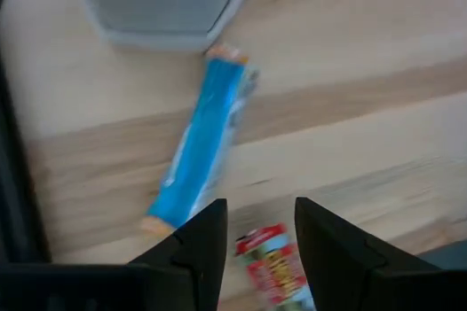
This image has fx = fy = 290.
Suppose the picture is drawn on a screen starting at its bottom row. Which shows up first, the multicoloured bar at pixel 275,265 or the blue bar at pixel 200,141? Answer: The multicoloured bar.
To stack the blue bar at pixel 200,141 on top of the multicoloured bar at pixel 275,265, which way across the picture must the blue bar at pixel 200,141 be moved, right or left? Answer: Right.
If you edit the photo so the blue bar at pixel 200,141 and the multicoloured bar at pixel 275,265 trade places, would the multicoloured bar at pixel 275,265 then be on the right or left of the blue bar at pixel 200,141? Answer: Left.
